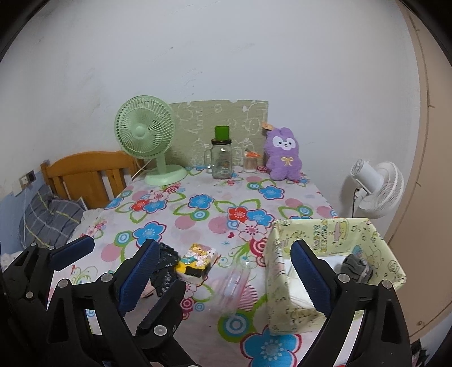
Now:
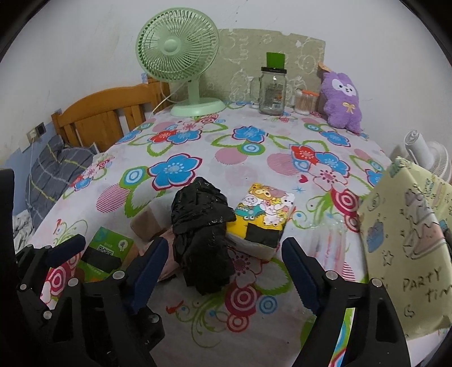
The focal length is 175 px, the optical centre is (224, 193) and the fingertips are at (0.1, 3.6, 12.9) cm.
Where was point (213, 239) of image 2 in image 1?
[168, 274]
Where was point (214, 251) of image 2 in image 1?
[168, 279]
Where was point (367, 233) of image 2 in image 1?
[267, 267]
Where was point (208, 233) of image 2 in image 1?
[165, 271]
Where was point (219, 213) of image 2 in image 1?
[170, 262]
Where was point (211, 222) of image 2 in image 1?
[166, 266]
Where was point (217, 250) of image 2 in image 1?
[170, 279]
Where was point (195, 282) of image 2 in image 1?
[161, 295]
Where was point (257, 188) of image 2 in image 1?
[194, 246]
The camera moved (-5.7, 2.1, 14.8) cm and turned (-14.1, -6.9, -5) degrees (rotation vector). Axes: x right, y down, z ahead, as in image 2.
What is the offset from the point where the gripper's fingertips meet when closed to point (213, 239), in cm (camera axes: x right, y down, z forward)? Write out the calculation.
Match in image 1: (168, 274)
Lens distortion: too large to triangulate
Depth by eye ≈ 12.5 cm
Right of the camera = (x - centre x) * depth / focal length = (213 - 224) * 12.5 / 175 = -0.8 cm
Down from the camera = (y - centre y) * depth / focal length = (239 - 193) * 12.5 / 175 = 3.3 cm
Offset = (right, down, depth) - fingertips = (-0.8, 3.3, 12.5) - (0.1, 3.6, 12.9) = (-0.9, -0.3, -0.4) cm
Between the fingers? yes
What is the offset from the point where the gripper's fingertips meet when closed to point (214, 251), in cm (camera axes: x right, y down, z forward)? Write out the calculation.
Match in image 1: (168, 279)
Lens distortion: too large to triangulate
Depth by eye ≈ 12.3 cm
Right of the camera = (x - centre x) * depth / focal length = (214 - 224) * 12.3 / 175 = -0.7 cm
Down from the camera = (y - centre y) * depth / focal length = (251 - 193) * 12.3 / 175 = 4.1 cm
Offset = (right, down, depth) - fingertips = (-0.7, 4.1, 12.3) - (0.1, 3.6, 12.9) = (-0.8, 0.5, -0.6) cm
Between the fingers? yes
